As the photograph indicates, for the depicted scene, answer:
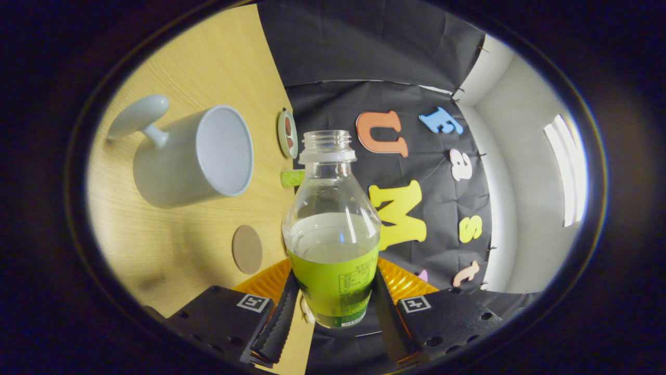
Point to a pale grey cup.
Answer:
[195,156]

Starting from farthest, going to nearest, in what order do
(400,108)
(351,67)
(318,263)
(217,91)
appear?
(400,108) → (351,67) → (217,91) → (318,263)

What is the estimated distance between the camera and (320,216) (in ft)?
0.300

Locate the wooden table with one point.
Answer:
[208,62]

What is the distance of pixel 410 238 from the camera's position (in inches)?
30.32

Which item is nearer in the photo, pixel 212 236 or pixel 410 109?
pixel 212 236

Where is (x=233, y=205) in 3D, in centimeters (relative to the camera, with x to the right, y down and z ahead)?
(-19.9, 3.2, 27.4)

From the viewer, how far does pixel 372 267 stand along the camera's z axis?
0.330 feet

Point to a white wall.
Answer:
[520, 172]

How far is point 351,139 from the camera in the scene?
2.624 feet

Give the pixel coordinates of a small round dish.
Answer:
(287, 134)

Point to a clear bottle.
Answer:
(333, 229)

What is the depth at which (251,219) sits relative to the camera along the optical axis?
0.332 metres

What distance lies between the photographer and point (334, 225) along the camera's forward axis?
9.0cm

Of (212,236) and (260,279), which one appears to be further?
(212,236)

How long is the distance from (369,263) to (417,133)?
99.1 centimetres

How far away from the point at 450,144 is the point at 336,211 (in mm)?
1155

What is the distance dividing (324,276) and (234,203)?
0.897ft

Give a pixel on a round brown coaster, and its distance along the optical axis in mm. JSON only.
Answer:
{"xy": [247, 249], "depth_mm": 285}

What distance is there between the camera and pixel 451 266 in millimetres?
757

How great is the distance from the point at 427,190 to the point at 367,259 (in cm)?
86.8

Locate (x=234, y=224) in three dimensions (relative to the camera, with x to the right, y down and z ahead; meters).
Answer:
(-0.193, 0.071, 0.267)

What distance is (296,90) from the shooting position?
0.793 metres
